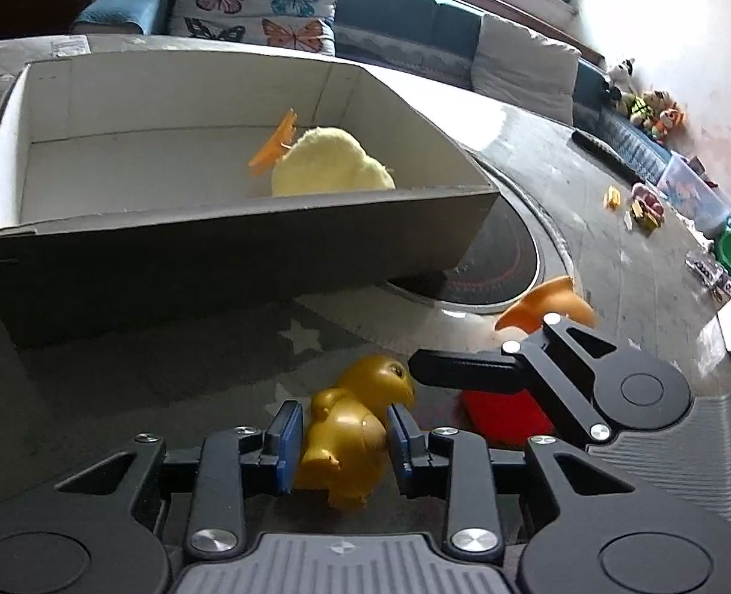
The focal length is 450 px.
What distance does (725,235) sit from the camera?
149.1 cm

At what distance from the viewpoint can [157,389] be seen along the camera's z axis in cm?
17.7

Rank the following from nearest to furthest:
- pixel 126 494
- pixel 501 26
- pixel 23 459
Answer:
pixel 126 494
pixel 23 459
pixel 501 26

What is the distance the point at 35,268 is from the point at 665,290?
539 millimetres

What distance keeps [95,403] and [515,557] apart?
17.1 centimetres

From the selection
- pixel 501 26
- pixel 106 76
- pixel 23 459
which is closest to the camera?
pixel 23 459

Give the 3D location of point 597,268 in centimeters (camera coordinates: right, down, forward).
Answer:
(22.2, -2.8, 38.6)

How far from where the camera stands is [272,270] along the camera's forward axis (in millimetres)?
206

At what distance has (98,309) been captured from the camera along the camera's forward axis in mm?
167

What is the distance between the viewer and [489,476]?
0.265ft

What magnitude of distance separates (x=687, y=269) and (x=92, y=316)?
0.653 meters

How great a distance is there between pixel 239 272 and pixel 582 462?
0.159 m

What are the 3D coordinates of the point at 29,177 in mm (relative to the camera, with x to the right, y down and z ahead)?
(-217, -79, 222)

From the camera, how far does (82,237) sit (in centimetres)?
13.4

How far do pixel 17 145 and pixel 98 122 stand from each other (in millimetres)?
81

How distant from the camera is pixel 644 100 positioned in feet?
6.381

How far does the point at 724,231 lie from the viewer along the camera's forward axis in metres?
1.504

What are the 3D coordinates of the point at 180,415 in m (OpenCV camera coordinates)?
(-0.078, 0.050, 0.172)

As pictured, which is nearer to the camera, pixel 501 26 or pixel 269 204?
pixel 269 204

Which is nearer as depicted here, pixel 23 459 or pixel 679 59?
pixel 23 459

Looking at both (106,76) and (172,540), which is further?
(106,76)

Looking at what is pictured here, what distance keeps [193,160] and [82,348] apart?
163 millimetres

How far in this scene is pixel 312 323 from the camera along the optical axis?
0.756 ft
